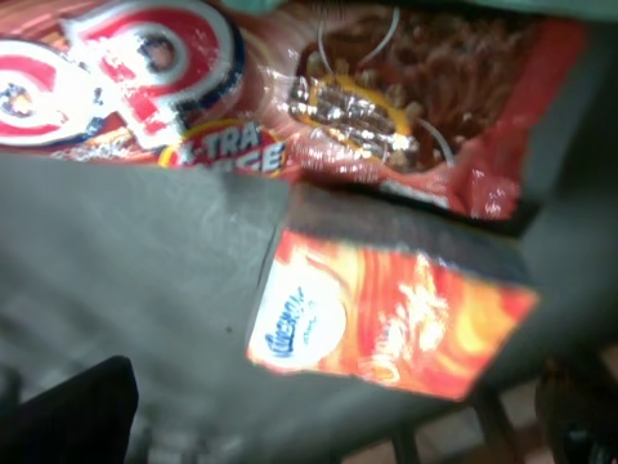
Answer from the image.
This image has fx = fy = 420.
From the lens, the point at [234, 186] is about 12.7 centimetres away.
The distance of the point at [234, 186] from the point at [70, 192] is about 5.2 centimetres.
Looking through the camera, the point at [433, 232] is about 11.3 centimetres away.
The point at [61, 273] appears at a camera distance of 15.2 centimetres.
